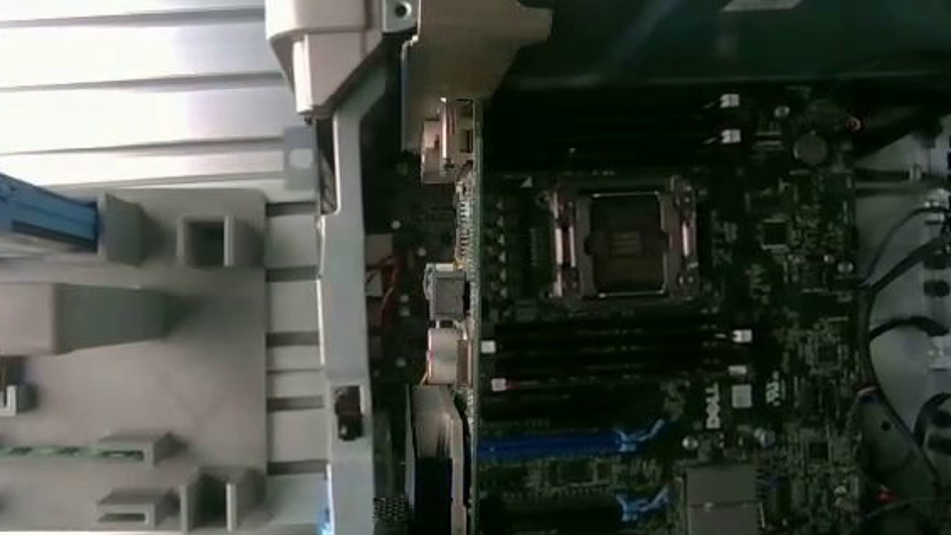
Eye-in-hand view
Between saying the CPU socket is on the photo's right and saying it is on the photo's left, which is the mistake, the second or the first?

the second

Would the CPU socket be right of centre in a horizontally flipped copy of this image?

no

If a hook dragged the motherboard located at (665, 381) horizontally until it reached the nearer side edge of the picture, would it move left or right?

right

